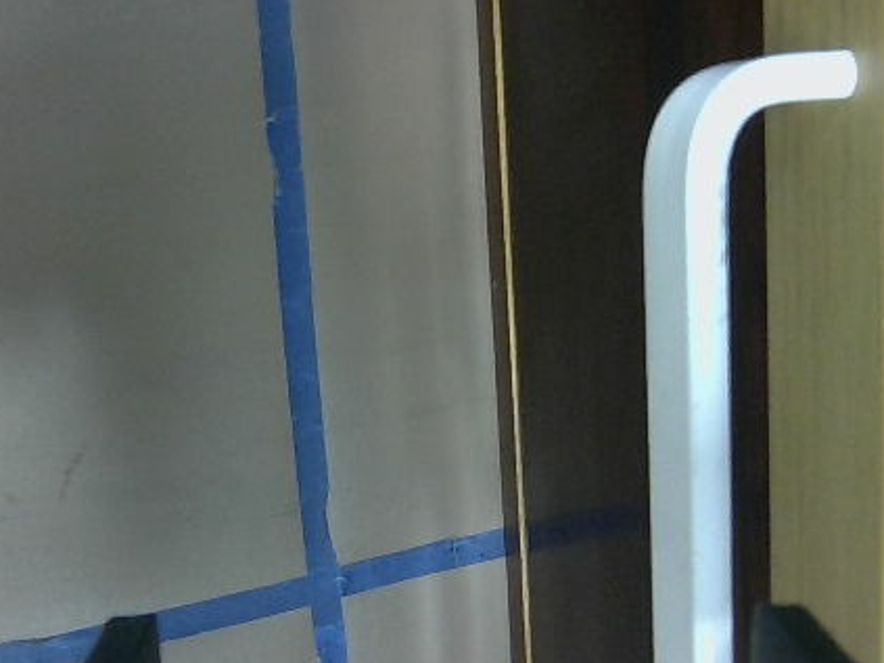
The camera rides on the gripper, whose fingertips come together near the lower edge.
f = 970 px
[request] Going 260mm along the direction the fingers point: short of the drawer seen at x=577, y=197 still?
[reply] no
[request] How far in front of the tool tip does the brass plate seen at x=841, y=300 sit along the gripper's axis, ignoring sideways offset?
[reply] Looking down the gripper's axis, the fingertips are behind the brass plate seen at x=841, y=300 by 6mm.
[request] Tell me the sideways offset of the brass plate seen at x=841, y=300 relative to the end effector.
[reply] The lateral move that lines the hand up with the brass plate seen at x=841, y=300 is 64mm right.
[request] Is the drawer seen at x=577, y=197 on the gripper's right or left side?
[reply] To line up with the drawer seen at x=577, y=197, the gripper must shift right.
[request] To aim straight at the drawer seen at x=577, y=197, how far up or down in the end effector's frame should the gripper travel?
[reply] In the gripper frame, the vertical correction needed to align with the drawer seen at x=577, y=197 is 69mm up.
